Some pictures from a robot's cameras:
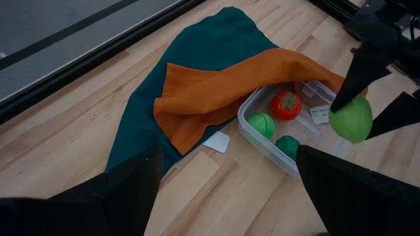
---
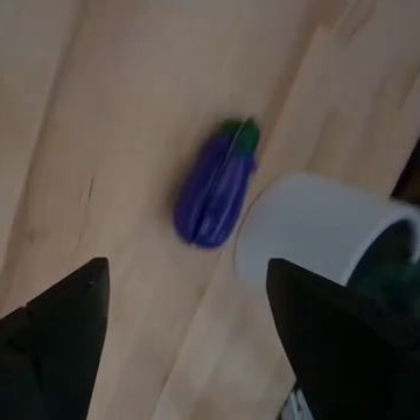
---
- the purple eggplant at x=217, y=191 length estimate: 7.1 cm
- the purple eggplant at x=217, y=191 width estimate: 3.1 cm
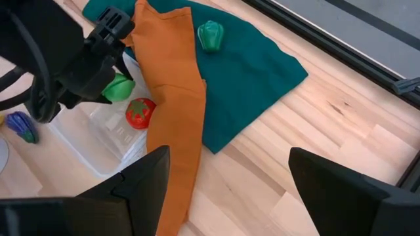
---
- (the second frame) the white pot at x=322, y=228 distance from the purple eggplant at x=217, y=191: 7.1 cm
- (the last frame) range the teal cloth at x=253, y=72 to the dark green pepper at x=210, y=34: 10.4 cm
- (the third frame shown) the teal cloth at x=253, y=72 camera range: 39.5 cm
